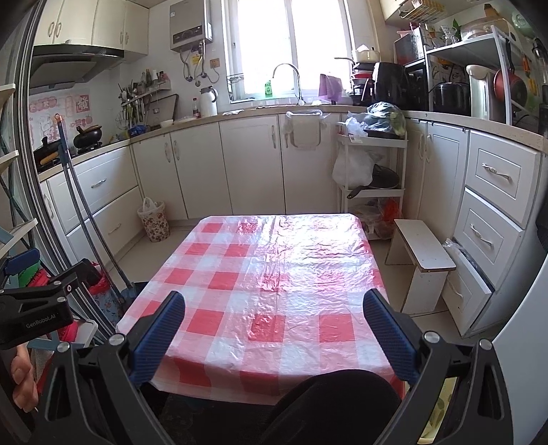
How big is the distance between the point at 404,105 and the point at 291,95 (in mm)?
940

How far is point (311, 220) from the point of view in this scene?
0.641m

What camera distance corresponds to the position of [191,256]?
0.522m

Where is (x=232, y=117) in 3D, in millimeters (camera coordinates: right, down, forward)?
(-251, -643, 1216)

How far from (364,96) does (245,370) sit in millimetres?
1464

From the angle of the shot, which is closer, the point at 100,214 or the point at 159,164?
the point at 100,214

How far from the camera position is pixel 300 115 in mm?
1054

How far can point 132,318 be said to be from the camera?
33.3 cm

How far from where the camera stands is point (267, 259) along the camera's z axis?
0.499 meters

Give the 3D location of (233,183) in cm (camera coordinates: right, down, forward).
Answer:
(-26.4, -25.8, 142.5)

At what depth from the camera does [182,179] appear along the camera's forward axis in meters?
1.443

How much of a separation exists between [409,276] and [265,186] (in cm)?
100.8

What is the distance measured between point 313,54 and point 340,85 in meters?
0.392

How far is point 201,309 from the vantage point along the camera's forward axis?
0.366 meters

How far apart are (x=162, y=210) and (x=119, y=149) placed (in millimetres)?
572

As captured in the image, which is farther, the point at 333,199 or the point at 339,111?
the point at 333,199

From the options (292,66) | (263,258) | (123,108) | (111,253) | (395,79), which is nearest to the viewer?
(263,258)

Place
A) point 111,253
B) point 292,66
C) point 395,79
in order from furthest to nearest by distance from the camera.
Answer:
point 292,66, point 395,79, point 111,253

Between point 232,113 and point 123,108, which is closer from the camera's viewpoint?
point 232,113

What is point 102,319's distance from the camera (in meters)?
0.570

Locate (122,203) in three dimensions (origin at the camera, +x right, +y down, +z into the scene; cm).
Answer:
(-107.5, -14.4, 129.3)

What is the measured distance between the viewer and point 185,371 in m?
0.266

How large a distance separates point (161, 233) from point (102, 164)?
67.6 centimetres
